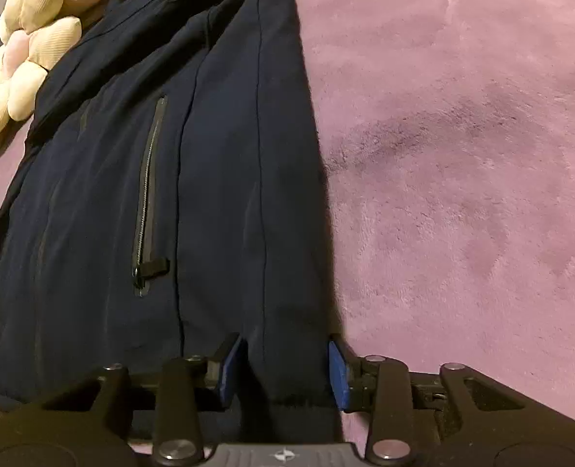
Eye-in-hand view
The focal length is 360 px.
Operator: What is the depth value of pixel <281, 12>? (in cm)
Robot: 24.4 centimetres.
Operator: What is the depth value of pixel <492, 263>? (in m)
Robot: 0.129 metres.
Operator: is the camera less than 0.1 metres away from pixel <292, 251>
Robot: No.
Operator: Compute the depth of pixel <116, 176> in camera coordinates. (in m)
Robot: 0.260 metres.
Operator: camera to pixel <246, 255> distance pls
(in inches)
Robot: 6.7 inches.
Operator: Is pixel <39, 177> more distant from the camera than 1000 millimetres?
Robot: No.
